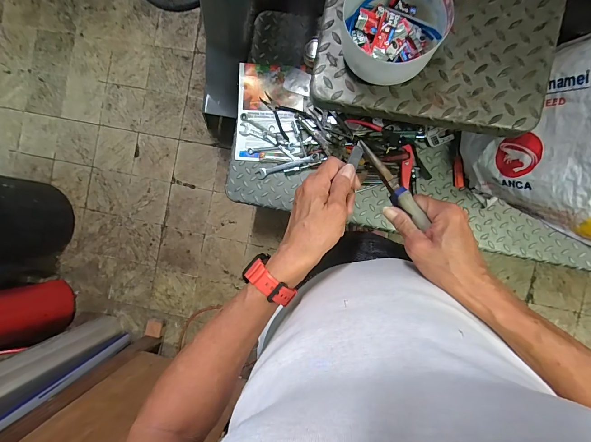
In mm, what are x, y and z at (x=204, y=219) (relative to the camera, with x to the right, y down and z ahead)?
(-433, -5, 1478)

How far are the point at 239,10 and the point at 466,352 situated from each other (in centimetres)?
93.2

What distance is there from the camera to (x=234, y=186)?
1.00 metres

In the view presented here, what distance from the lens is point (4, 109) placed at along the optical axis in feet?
5.29

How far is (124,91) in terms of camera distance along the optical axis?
1.52 metres

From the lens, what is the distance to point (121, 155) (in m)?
1.53

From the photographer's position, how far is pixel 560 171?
61.4 cm

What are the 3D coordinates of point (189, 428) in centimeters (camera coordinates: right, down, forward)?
(-10.3, 20.2, 30.2)

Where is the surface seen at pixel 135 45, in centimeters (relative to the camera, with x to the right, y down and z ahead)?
(-77.4, -85.0, 151.2)

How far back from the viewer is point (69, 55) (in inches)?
61.27

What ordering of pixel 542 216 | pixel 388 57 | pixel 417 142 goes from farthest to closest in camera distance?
1. pixel 417 142
2. pixel 542 216
3. pixel 388 57

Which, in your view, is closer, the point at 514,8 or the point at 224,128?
the point at 514,8

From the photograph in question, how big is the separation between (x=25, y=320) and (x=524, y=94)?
200.1 cm

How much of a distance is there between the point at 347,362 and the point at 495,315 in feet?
0.53

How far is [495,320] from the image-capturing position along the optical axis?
303mm

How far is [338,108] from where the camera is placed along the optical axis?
2.045ft

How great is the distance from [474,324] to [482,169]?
61.8 centimetres

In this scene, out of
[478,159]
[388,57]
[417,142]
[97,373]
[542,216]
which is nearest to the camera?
[388,57]

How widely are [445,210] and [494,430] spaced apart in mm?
207

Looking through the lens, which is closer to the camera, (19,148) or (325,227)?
(325,227)

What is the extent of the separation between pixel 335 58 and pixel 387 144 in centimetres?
37.1

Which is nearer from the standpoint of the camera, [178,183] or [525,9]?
[525,9]

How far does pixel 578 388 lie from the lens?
28.3cm
